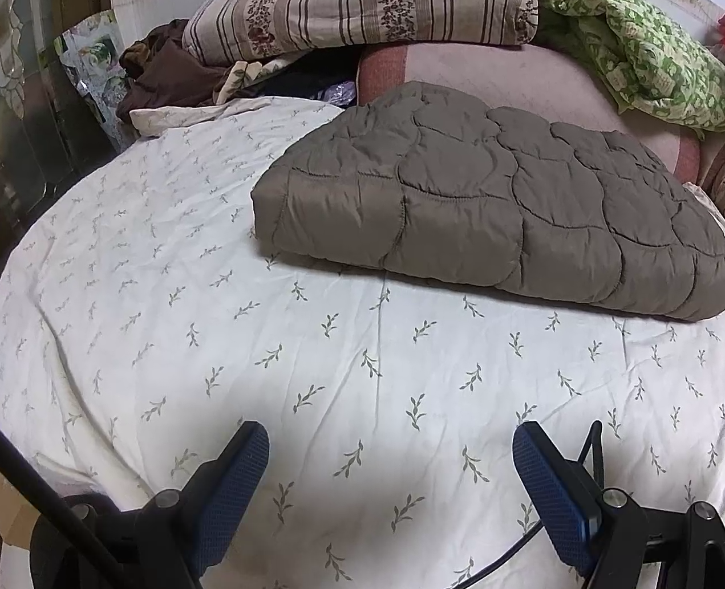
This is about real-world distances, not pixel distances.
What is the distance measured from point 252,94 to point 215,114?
3.77 inches

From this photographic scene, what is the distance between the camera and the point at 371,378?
24.9 centimetres

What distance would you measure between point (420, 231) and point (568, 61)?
66.4 centimetres

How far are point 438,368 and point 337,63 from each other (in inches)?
28.83

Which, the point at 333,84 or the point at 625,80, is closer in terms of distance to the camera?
the point at 625,80

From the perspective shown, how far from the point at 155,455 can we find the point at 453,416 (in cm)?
21.8

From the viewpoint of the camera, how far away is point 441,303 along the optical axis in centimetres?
30.4

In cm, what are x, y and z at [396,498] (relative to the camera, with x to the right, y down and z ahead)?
(1.9, 12.4, 18.8)

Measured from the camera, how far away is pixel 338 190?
271 mm

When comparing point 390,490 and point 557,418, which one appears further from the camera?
point 557,418

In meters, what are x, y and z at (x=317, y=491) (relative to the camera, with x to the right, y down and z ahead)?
(-0.030, 0.121, 0.192)

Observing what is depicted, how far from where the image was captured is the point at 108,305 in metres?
0.305

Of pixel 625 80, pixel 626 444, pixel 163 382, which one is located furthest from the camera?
pixel 625 80

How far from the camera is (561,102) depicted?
0.543 m

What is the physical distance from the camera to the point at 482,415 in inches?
8.78

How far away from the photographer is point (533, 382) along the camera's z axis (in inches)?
9.44

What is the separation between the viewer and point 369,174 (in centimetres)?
27.6

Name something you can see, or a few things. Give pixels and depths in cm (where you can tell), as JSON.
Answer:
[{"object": "grey-brown quilted padded garment", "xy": [497, 199], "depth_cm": 26.0}, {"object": "white sheet", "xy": [336, 381], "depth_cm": 24.8}, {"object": "green patterned cloth", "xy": [650, 63]}]
